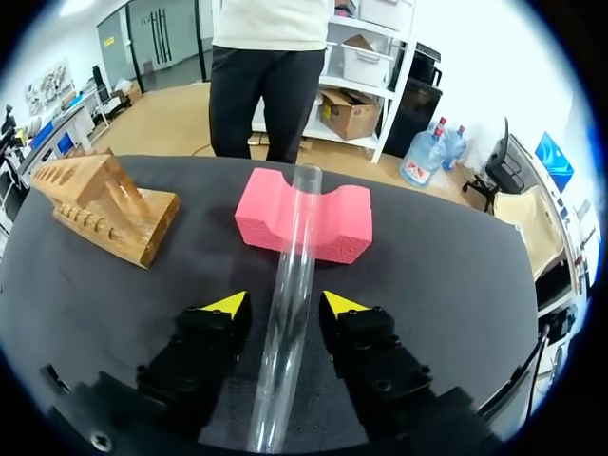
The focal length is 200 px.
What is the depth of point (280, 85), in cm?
50.4
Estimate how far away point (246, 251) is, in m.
0.141
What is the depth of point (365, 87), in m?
0.938
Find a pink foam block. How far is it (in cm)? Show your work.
Position in the image: (329, 223)
Edges: (238, 204), (373, 229)
Size in the image = √((373 − 238)² + (229 − 204)²) = 137 px
Real size ≈ 8.2 cm
Distance from the camera = focal length × real size / size in the image = 200 × 8.2 / 137 = 12.0 cm
